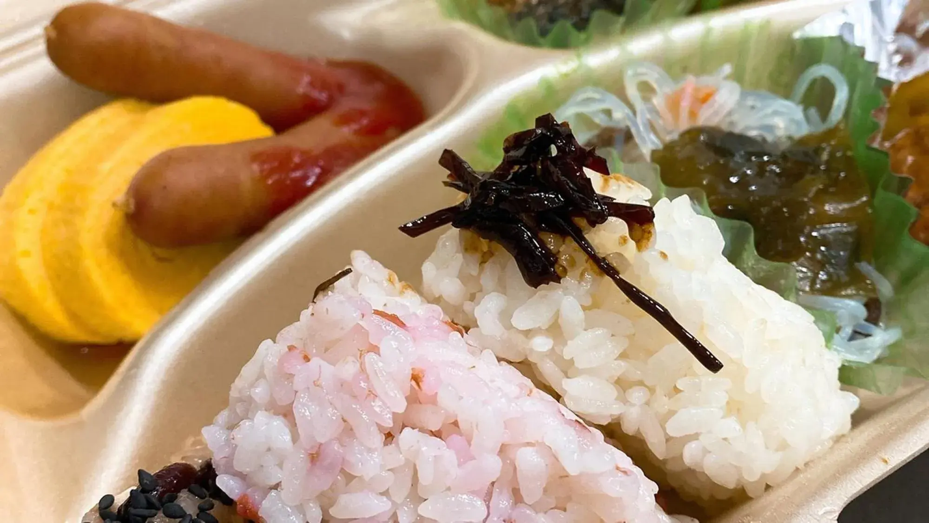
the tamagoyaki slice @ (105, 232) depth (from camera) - 15.7cm
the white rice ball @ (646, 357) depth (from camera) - 11.1cm
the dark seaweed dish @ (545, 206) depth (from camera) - 11.0cm
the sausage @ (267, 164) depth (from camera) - 16.5cm
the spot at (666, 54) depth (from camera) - 17.8cm
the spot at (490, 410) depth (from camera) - 9.9cm
